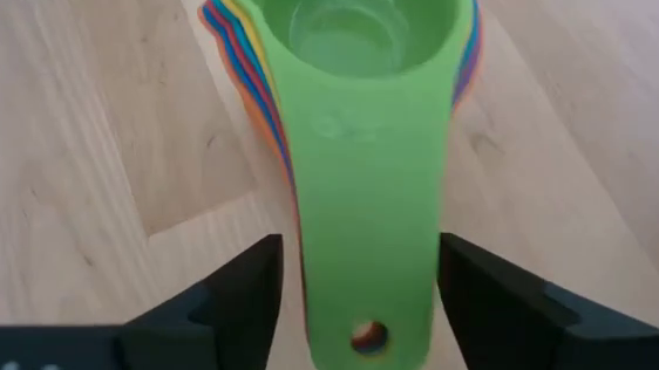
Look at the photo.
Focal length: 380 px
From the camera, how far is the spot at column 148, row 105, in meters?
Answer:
Roughly 0.160m from the viewpoint.
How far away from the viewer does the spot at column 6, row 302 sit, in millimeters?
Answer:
135mm from the camera.
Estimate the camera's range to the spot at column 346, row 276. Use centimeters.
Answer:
Somewhere near 9.0cm.
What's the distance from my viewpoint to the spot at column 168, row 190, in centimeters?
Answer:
Roughly 15.1cm from the viewpoint.
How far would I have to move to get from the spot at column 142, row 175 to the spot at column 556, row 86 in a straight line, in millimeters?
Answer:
Just about 191mm.
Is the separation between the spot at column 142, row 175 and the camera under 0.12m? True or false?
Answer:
false
